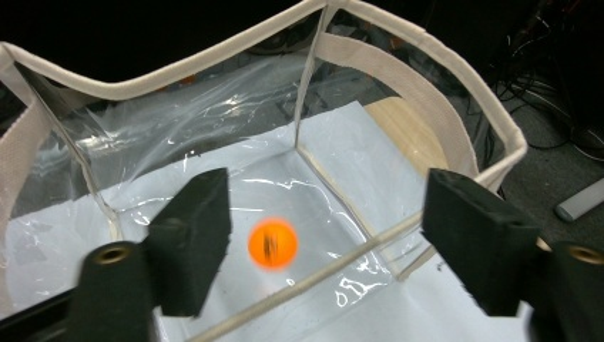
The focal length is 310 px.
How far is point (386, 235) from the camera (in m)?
0.125
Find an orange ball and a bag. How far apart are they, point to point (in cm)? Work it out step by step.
Orange ball: pixel (269, 230), depth ≈ 33.9 cm
Bag: pixel (328, 116), depth ≈ 44.6 cm
Difference across the image ≈ 16.1 cm
Depth difference = 44.6 - 33.9 = 10.7 cm
Distance = sqrt(difference across the image^2 + depth difference^2) = sqrt(16.1^2 + 10.7^2) = 19.3 cm
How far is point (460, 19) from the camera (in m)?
1.299
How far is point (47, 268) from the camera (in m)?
0.297
